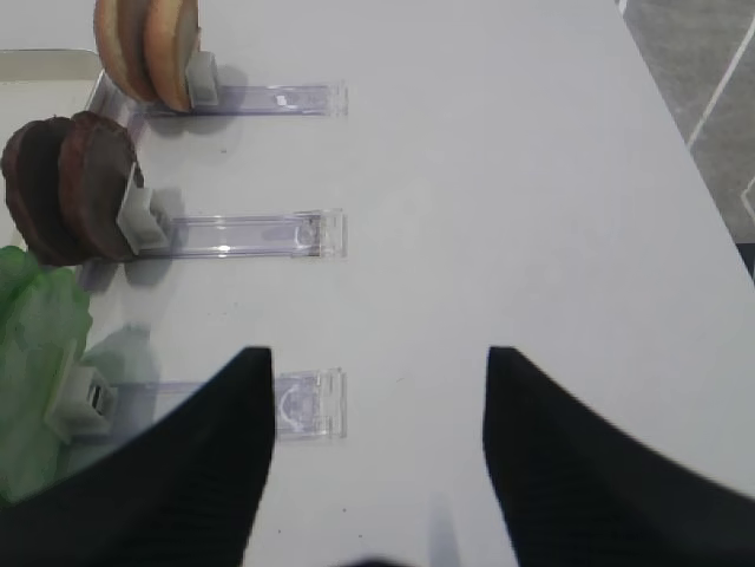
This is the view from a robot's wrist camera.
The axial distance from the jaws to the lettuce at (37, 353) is 11 centimeters.
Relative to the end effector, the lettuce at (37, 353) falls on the left.
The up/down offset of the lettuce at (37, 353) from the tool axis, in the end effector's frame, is 6 centimeters down.
